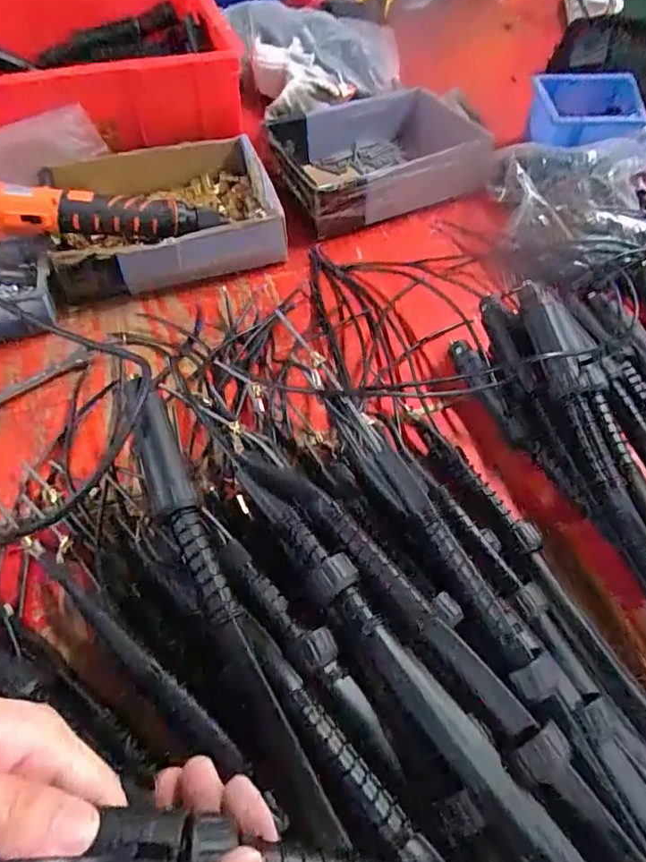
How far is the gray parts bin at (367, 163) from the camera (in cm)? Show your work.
Edges: (282, 184), (485, 130)
True span ≈ 26.6 cm
Apparent span = √((485 − 282)² + (184 − 130)²) = 210 px
Focal length ≈ 550 px
Depth = focal length × true span ÷ apparent span = 550 × 26.6 ÷ 210 = 69.7 cm
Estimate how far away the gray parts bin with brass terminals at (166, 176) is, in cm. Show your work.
Edges: (52, 263), (286, 227)
True span ≈ 26.6 cm
Apparent span = √((286 − 52)² + (263 − 227)²) = 237 px
Depth = focal length × true span ÷ apparent span = 550 × 26.6 ÷ 237 = 61.7 cm
